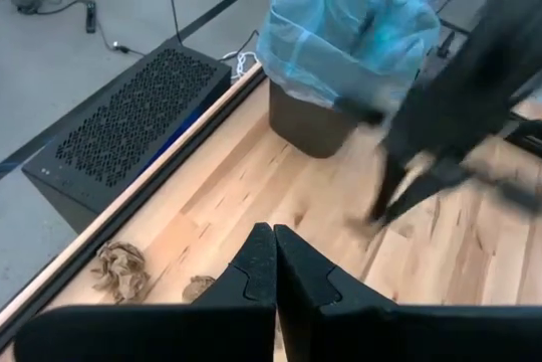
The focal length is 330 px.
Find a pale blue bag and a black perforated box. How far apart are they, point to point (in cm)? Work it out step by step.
Pale blue bag: at (327, 63), depth ≈ 44.5 cm
Black perforated box: at (130, 120), depth ≈ 87.7 cm
Difference in the image plane ≈ 42.7 cm
Depth difference = 87.7 − 44.5 = 43.2 cm
Straight-line distance = √(difference in the image plane² + depth difference²) = √(42.7² + 43.2²) = 60.7 cm
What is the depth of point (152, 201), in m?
0.540
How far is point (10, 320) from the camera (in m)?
0.419
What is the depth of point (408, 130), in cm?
28.2
